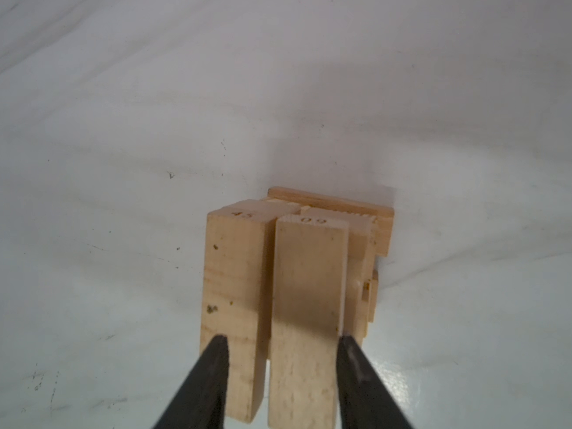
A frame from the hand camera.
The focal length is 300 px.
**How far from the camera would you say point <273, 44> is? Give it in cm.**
It's 18.1 cm away.

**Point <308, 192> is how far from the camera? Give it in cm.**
Around 18.8 cm.

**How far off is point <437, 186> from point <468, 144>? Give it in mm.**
They're about 26 mm apart.

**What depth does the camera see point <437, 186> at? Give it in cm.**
The camera is 16.8 cm from point <437, 186>.

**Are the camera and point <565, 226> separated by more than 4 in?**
yes

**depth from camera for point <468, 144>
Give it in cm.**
Roughly 16.0 cm from the viewpoint.

